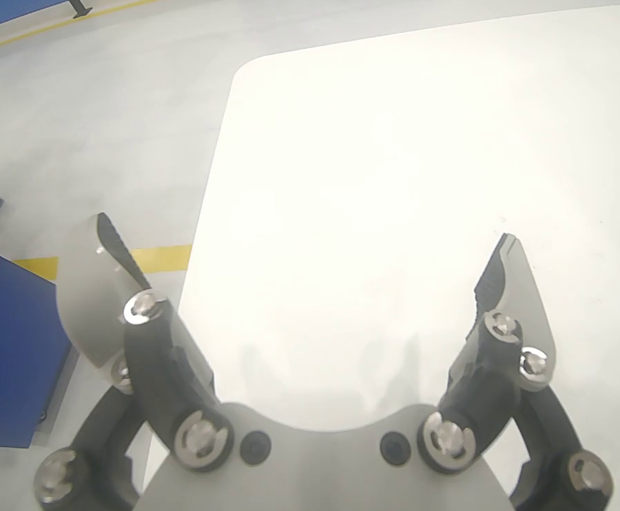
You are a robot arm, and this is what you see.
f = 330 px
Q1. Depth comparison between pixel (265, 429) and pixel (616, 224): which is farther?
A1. Pixel (616, 224).

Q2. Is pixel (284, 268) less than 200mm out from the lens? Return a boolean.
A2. False

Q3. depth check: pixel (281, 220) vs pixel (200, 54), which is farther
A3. Pixel (200, 54).

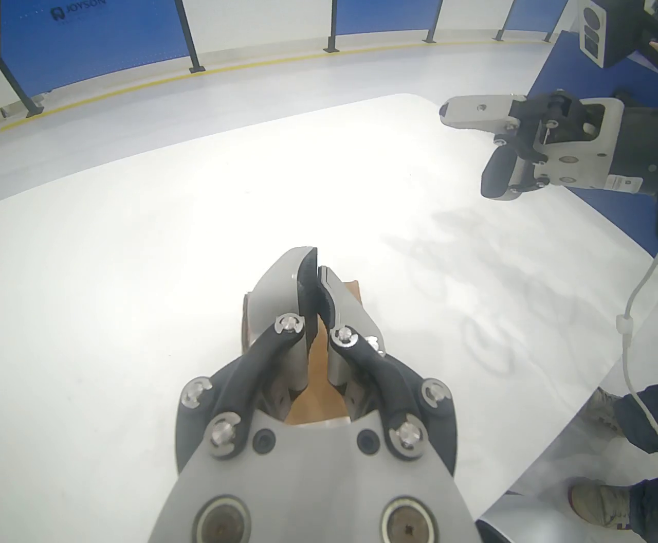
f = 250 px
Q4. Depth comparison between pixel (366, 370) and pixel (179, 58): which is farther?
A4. Pixel (179, 58).

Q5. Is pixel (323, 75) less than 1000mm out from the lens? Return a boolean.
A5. False

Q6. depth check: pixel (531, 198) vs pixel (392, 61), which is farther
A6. Pixel (392, 61).

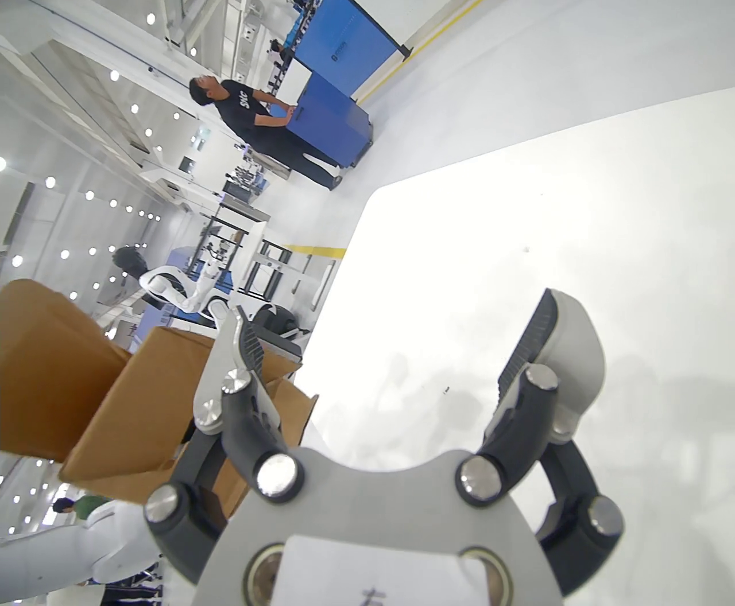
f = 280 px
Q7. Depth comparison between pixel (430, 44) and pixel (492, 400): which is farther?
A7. Pixel (430, 44).

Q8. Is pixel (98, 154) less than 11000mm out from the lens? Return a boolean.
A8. True

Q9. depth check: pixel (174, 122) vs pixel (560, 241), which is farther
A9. Pixel (174, 122).

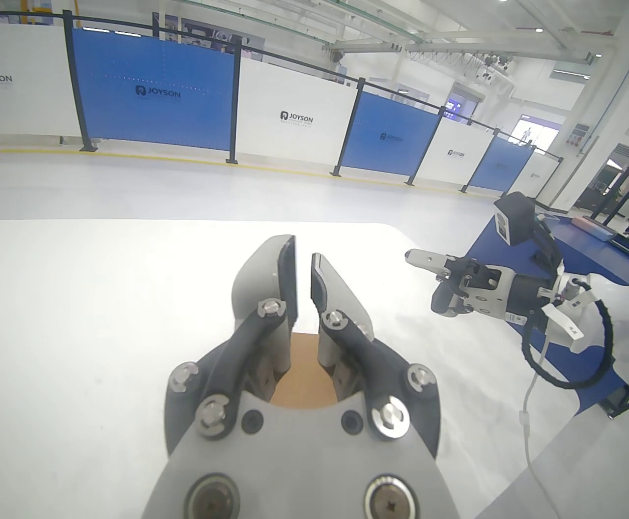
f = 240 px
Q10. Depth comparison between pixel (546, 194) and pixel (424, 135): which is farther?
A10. Pixel (546, 194).

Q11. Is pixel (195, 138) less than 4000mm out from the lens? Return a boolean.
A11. True

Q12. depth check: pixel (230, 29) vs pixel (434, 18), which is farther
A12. Pixel (434, 18).

